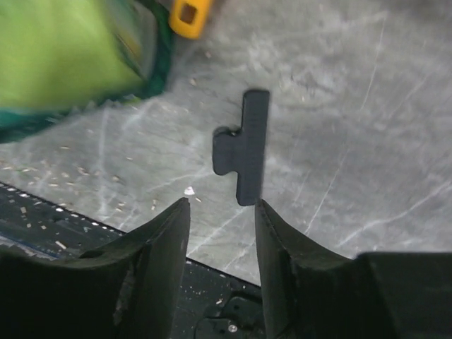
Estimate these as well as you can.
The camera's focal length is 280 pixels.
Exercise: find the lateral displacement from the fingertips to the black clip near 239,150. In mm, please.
Maybe 11 millimetres right.
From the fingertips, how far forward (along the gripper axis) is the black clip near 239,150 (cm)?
About 7.5 centimetres, forward only.
